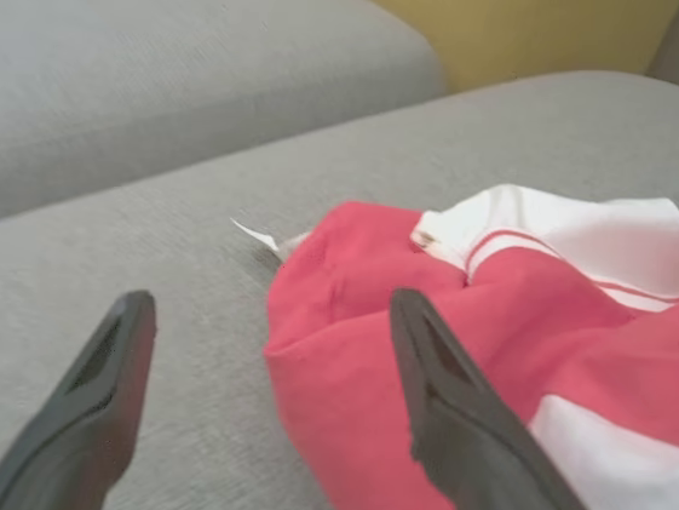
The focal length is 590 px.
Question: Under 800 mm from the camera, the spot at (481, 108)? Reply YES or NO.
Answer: YES

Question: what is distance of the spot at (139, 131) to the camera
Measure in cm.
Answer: 43.2

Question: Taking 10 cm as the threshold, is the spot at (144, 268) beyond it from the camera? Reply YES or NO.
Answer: YES

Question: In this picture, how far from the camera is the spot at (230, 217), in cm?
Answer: 29.1

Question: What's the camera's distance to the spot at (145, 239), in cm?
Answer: 26.9

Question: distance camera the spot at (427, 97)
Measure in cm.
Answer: 63.1

